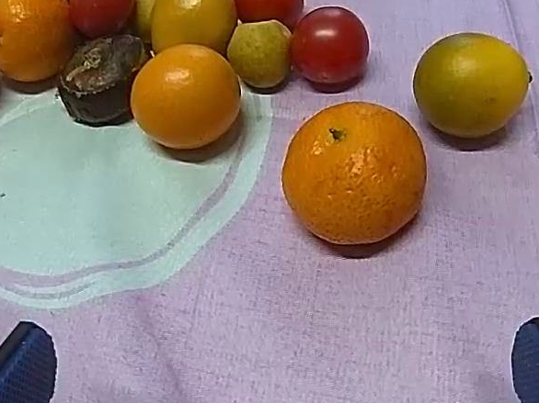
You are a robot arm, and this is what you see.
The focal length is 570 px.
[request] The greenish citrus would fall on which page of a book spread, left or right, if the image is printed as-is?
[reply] Right
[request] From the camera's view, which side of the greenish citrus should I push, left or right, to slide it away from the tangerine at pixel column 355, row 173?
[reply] Left
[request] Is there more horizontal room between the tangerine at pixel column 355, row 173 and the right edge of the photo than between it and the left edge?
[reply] No
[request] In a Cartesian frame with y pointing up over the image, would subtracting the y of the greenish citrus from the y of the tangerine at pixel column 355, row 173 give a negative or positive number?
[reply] Negative
